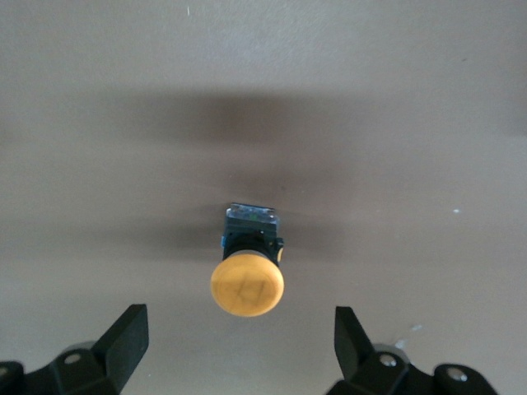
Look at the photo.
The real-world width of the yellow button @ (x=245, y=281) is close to 38 millimetres.
